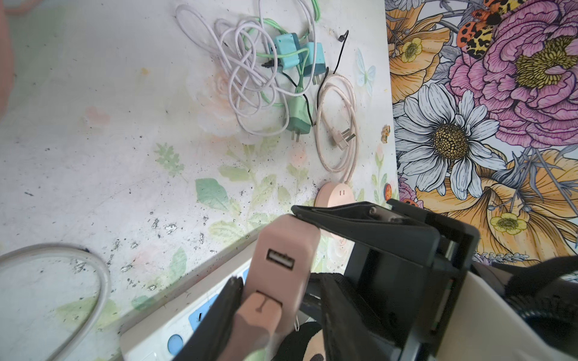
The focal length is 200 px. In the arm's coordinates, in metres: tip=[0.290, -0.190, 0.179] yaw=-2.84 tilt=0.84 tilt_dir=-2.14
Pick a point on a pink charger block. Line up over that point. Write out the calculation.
Pink charger block: at (286, 250)
Spot straight below the gripper: (178, 227)
Error right in the image ≈ -0.004 m
Error up in the image ≈ 0.020 m, ignoring height (the point only appears below the landing spot because of the viewpoint)
Image right, in the arm's axes = (cos(yaw), sin(yaw)) = (cos(-2.84), sin(-2.84)) = (-0.955, -0.297)
Image up, in the arm's axes = (-sin(yaw), cos(yaw)) = (0.297, -0.955)
Move = error right × image right + error up × image up = -0.004 × (-0.955, -0.297) + 0.020 × (0.297, -0.955) = (0.010, -0.018) m
Target = tip + move = (0.290, -0.190) + (0.010, -0.018) = (0.300, -0.208) m
Length of the move = √(0.010² + (-0.018)²) = 0.021 m
Lined up before moving (within 0.02 m)? 0.021 ≥ 0.02, so no
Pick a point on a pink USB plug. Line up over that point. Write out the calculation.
Pink USB plug: at (261, 312)
Spot straight below the gripper: (178, 227)
Error right in the image ≈ -0.016 m, ignoring height (the point only appears right of the landing spot because of the viewpoint)
Error up in the image ≈ 0.001 m
Image right, in the arm's axes = (cos(yaw), sin(yaw)) = (cos(-2.84), sin(-2.84)) = (-0.955, -0.297)
Image up, in the arm's axes = (-sin(yaw), cos(yaw)) = (0.297, -0.955)
Move = error right × image right + error up × image up = -0.016 × (-0.955, -0.297) + 0.001 × (0.297, -0.955) = (0.016, 0.004) m
Target = tip + move = (0.290, -0.190) + (0.016, 0.004) = (0.306, -0.186) m
Length of the move = √(0.016² + 0.004²) = 0.016 m
Lined up before moving (within 0.02 m)? 0.016 < 0.02, so yes
